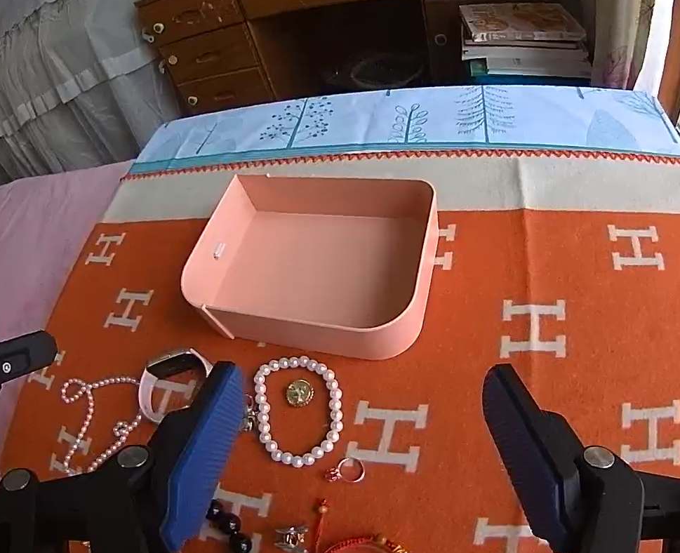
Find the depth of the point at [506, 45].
0.732 m
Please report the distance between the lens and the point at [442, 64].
1.068 m
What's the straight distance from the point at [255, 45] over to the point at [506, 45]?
0.742 m
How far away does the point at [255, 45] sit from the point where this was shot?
1.129 m
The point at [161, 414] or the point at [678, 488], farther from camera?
The point at [161, 414]
